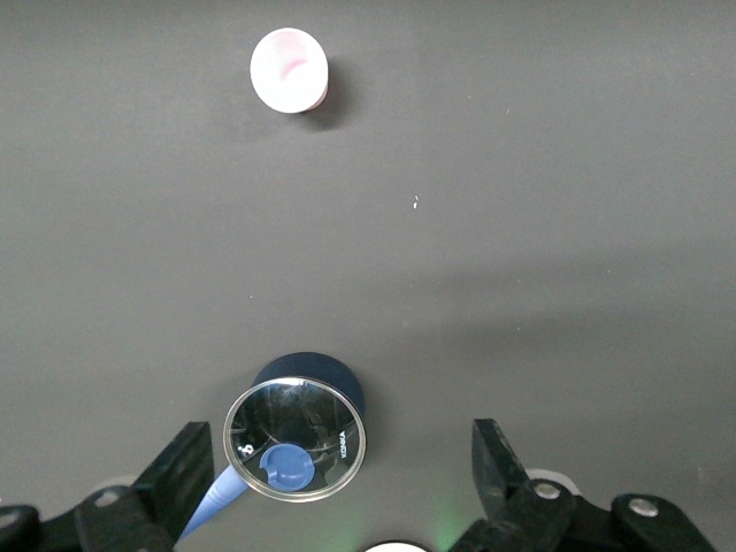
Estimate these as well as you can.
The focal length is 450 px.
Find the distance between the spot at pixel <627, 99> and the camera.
50.5cm
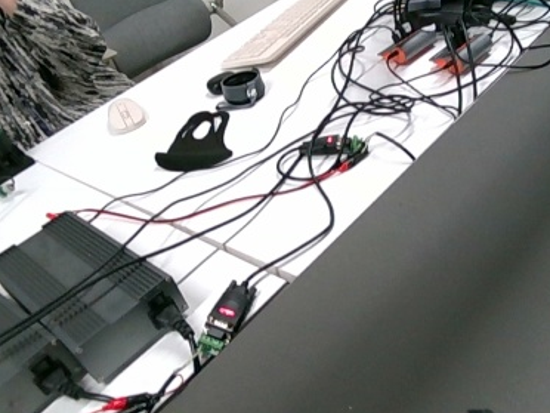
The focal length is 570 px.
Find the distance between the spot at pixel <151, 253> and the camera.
74.3cm
